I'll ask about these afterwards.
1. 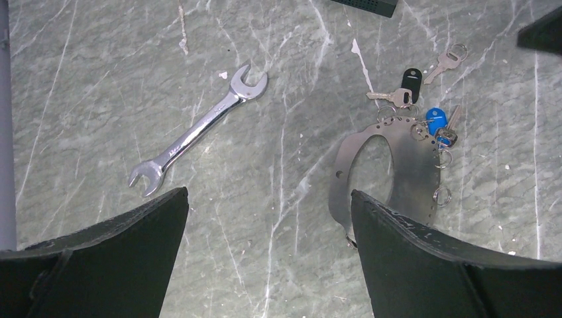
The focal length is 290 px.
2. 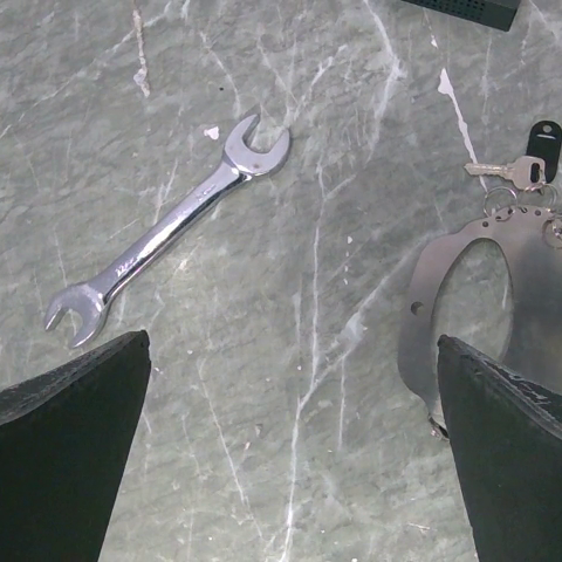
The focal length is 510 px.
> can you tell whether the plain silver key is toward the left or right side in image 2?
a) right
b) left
a
